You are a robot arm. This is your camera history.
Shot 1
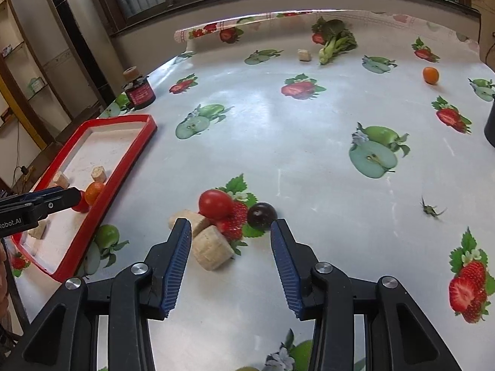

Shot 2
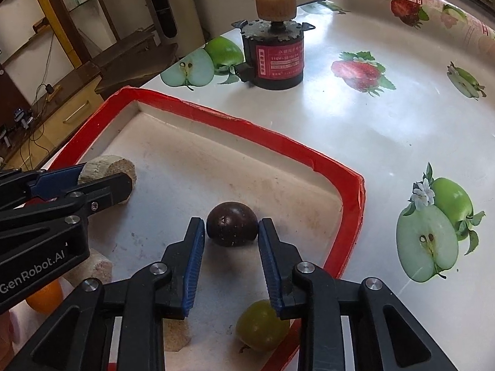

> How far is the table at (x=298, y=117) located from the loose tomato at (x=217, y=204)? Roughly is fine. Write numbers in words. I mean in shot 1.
seven inches
